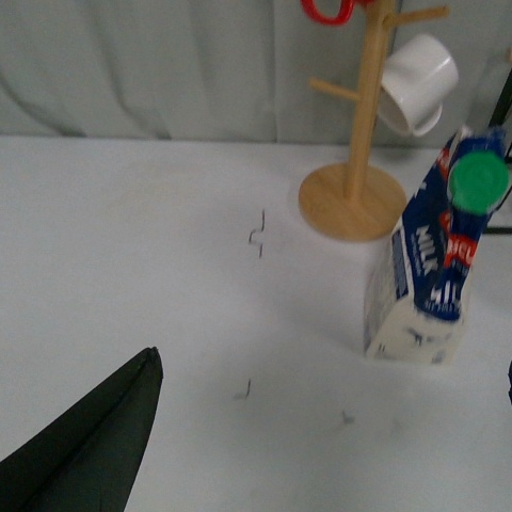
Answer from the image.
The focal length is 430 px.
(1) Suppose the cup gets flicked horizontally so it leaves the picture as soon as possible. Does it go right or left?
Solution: right
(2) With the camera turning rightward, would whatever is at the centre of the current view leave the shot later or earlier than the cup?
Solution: earlier
